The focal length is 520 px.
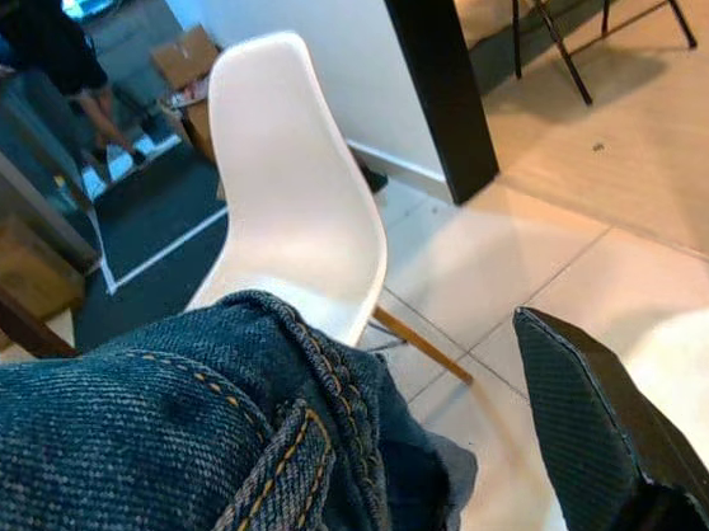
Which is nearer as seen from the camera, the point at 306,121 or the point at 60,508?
the point at 60,508

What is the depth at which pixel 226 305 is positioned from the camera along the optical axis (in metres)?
0.147

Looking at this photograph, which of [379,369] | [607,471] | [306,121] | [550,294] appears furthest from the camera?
[550,294]

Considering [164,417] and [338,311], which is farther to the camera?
[338,311]

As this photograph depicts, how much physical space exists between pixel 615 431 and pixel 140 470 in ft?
0.245

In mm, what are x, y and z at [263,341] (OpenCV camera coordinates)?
(-23, 19, 130)

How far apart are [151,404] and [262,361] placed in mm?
34

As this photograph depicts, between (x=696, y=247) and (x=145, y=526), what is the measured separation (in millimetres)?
1230

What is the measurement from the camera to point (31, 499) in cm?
7.7

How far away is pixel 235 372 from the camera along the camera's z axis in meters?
0.117

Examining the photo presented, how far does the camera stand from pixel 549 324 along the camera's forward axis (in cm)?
10.0

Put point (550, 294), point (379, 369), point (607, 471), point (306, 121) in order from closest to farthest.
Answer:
1. point (607, 471)
2. point (379, 369)
3. point (306, 121)
4. point (550, 294)

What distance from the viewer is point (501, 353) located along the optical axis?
1082mm

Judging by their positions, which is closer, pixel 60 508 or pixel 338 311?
pixel 60 508

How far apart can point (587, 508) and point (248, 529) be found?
0.054 metres

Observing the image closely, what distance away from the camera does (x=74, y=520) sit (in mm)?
78

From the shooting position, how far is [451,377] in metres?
1.088

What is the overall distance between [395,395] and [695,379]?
1.890ft

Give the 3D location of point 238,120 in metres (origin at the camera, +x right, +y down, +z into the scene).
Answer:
(-0.206, -0.258, 0.904)

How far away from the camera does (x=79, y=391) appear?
0.310 ft

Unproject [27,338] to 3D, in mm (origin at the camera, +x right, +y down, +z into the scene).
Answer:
(-572, 128, 889)

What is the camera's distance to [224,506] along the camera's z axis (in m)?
0.088
